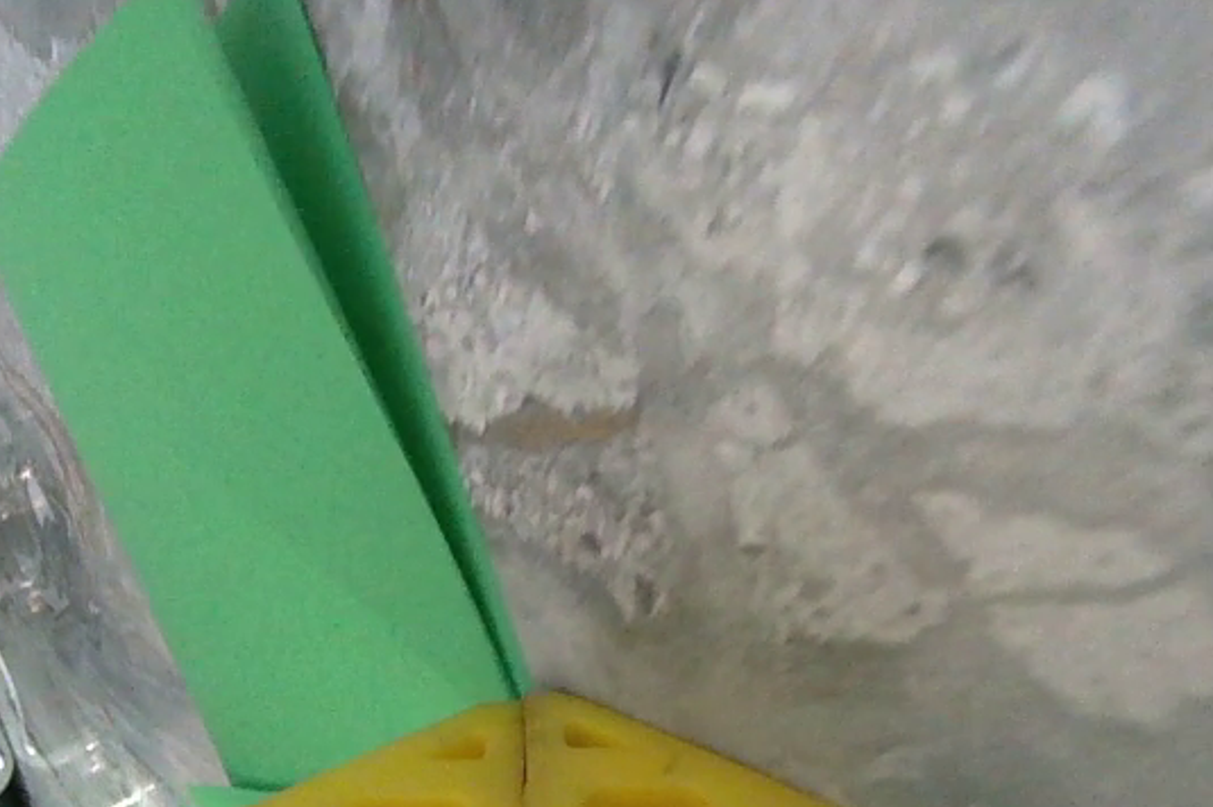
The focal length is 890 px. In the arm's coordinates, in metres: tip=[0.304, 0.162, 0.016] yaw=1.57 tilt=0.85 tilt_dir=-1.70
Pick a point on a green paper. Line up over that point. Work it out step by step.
Green paper: pixel (268, 37)
Going straight down, the gripper lands at: (543, 730)
Gap right in the picture ≈ -0.038 m
Gap up in the picture ≈ 0.071 m
Picture right, in the arm's axes = (cos(yaw), sin(yaw)) = (cos(1.57), sin(1.57)) = (0.001, 1.000)
Picture up, in the arm's axes = (-sin(yaw), cos(yaw)) = (-1.000, 0.001)
Move = gap right × picture right + gap up × picture up = -0.038 × (0.001, 1.000) + 0.071 × (-1.000, 0.001) = (-0.071, -0.038) m
New position = tip + move = (0.304, 0.162) + (-0.071, -0.038) = (0.233, 0.124) m
Distance to move = √((-0.071)² + (-0.038)²) = 0.081 m
Already lined up (within 0.02 m)? 0.081 ≥ 0.02, so no
